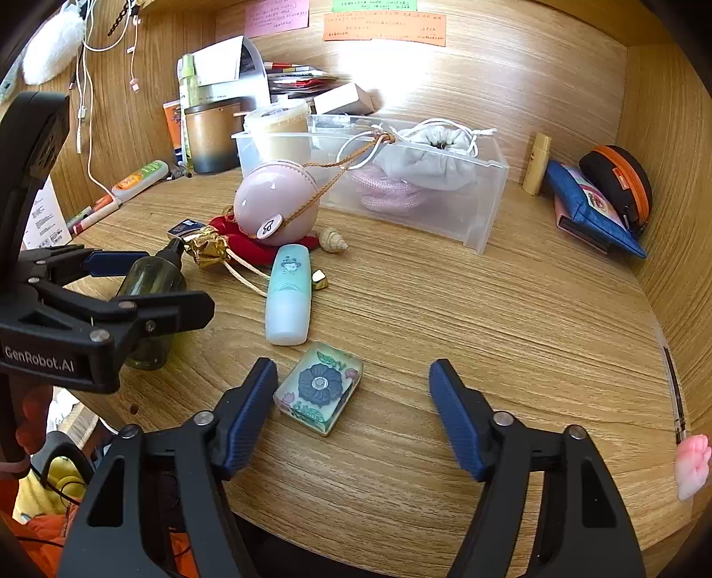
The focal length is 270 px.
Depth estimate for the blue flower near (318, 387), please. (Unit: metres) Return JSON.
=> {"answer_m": 0.109}
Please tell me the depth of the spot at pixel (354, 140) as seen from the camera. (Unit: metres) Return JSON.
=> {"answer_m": 0.191}
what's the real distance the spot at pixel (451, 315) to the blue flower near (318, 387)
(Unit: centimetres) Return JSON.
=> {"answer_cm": 9.2}
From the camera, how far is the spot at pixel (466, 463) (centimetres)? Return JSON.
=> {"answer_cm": 6.7}
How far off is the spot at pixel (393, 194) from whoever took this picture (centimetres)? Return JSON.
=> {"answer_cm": 21.4}
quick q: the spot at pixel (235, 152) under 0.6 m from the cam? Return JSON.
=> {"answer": true}
